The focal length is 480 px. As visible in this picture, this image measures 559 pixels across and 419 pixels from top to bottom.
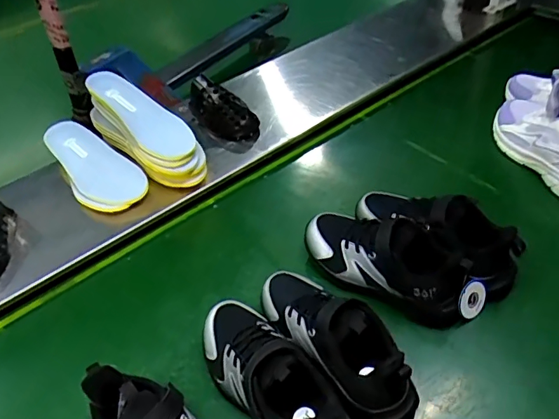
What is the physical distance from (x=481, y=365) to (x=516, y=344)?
59mm

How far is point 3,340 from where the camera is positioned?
591 millimetres

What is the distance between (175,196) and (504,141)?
1.799ft

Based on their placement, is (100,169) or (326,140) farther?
(326,140)

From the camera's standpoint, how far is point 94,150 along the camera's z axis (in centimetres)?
77.6

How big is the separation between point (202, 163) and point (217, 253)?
0.140m

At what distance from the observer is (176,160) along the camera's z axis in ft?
2.289

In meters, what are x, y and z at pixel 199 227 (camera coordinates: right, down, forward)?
(-0.122, 0.028, 0.728)

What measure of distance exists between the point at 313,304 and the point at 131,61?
134.3 centimetres

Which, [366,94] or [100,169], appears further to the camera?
[366,94]

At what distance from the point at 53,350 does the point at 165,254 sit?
18.3cm

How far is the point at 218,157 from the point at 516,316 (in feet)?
1.612

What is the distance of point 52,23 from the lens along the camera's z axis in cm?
137.6

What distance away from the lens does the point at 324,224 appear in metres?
0.642

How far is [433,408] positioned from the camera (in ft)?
1.626

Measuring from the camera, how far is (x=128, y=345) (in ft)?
1.930

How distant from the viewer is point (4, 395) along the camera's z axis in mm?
539

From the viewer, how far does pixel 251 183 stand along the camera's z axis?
77.8 cm

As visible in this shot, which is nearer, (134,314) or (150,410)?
(150,410)

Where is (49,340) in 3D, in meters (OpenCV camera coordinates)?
(-0.281, 0.160, 0.585)

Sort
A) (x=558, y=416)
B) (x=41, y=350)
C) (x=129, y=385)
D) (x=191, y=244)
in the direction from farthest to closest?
(x=191, y=244), (x=41, y=350), (x=558, y=416), (x=129, y=385)

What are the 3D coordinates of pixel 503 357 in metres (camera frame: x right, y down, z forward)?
(0.253, 0.168, 0.541)

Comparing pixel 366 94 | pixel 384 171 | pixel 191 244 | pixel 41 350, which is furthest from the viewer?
pixel 366 94
